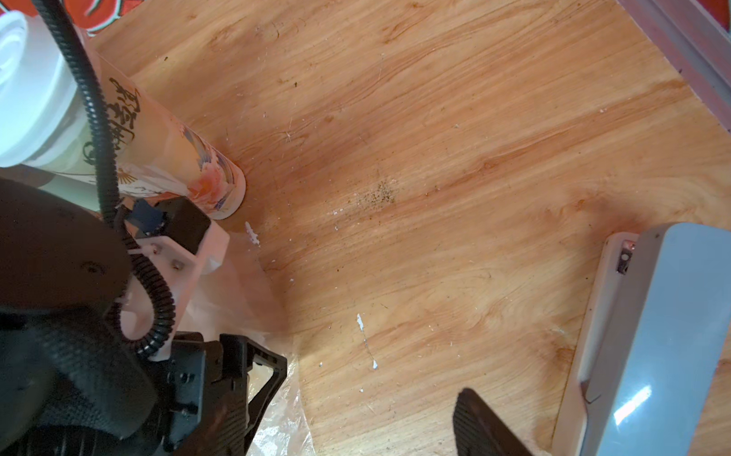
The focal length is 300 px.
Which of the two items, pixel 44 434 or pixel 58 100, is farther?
pixel 58 100

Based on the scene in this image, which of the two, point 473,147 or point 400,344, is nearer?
point 400,344

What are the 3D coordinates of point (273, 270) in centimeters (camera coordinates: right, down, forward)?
(-8.9, 3.8, 28.9)

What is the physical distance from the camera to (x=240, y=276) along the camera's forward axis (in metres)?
0.296

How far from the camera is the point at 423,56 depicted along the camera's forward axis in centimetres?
30.5

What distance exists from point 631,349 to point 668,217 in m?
0.115

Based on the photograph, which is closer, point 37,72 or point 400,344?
point 37,72

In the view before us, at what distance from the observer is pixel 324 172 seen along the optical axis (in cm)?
30.1

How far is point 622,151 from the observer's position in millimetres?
240

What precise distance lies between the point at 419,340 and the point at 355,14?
32.3 centimetres

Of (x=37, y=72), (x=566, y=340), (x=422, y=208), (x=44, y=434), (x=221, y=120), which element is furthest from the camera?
(x=221, y=120)

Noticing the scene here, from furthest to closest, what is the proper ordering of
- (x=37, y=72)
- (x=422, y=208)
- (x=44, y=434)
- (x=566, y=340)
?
(x=422, y=208) → (x=566, y=340) → (x=37, y=72) → (x=44, y=434)

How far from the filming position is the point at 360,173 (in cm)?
29.1

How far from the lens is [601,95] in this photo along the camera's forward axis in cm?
25.4

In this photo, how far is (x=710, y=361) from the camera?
0.503ft

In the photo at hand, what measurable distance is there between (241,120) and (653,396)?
0.394 meters

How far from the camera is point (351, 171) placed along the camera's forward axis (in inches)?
11.56

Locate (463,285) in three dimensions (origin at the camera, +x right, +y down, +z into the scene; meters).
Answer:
(0.077, 0.043, 0.244)

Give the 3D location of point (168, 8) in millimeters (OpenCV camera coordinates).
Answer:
(-287, -297, 431)

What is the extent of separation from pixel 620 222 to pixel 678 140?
7.1cm

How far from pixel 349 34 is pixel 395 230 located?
21.3 cm

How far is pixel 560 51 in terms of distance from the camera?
0.272 m

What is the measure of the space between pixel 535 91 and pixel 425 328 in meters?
0.209
